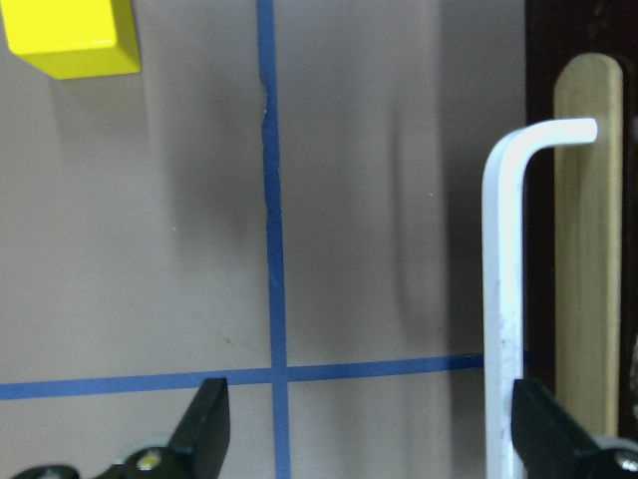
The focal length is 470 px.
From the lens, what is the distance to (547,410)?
117 mm

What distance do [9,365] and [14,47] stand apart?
7.24 inches

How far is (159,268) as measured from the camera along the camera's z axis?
0.285 metres

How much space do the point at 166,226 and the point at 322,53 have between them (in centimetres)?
14.1

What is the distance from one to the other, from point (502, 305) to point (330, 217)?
0.528 feet

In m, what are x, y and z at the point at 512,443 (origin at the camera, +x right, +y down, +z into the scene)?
(0.056, 0.062, 0.140)

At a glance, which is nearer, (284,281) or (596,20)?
(596,20)

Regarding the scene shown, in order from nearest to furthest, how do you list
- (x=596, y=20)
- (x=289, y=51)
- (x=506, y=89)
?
(x=596, y=20) < (x=289, y=51) < (x=506, y=89)

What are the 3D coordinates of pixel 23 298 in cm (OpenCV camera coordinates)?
(-18.1, 3.6, 27.7)

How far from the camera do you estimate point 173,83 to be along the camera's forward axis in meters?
0.274

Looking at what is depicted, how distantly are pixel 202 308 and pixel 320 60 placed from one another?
17.0cm

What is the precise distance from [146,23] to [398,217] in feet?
0.622

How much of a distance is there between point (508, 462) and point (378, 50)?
23.4 cm

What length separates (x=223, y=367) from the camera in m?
0.298

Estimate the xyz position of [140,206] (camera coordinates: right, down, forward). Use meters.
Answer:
(-0.112, -0.020, 0.280)

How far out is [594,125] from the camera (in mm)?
180

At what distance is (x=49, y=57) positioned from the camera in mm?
226

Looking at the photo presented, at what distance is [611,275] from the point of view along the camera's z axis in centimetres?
18.1

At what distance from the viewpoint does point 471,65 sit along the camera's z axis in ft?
0.973

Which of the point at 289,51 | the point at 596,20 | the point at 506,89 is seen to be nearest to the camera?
the point at 596,20

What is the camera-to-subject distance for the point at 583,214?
189 mm

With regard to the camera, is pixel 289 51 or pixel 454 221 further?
pixel 454 221

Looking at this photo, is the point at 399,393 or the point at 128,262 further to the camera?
the point at 399,393
